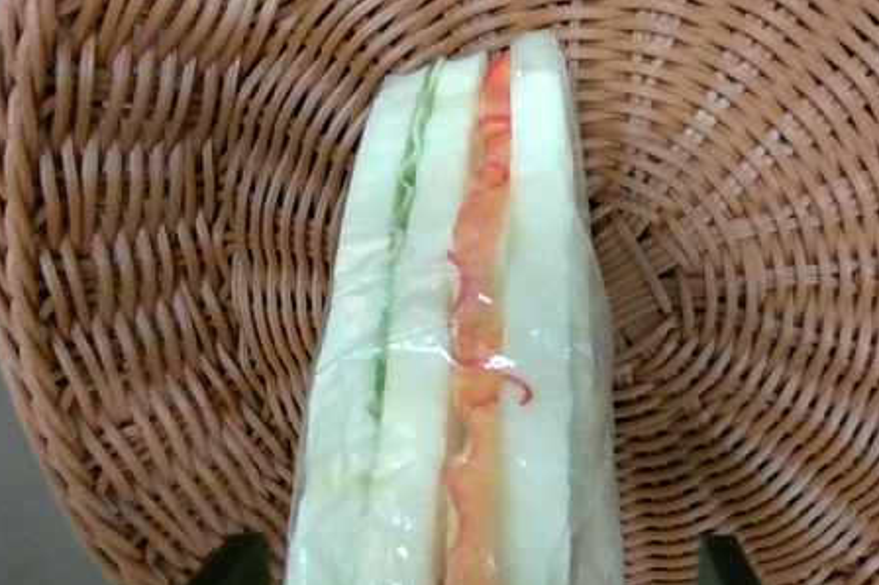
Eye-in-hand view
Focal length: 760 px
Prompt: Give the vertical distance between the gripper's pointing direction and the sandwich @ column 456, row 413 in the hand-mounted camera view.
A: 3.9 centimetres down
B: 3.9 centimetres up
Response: B

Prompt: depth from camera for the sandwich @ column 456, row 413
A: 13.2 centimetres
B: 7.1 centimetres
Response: A

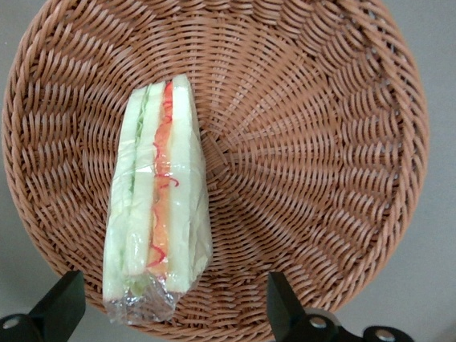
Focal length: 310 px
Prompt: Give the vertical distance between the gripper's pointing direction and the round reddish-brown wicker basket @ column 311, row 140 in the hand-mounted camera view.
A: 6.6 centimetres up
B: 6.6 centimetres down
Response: A

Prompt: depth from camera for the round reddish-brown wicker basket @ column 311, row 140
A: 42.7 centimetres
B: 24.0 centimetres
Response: B

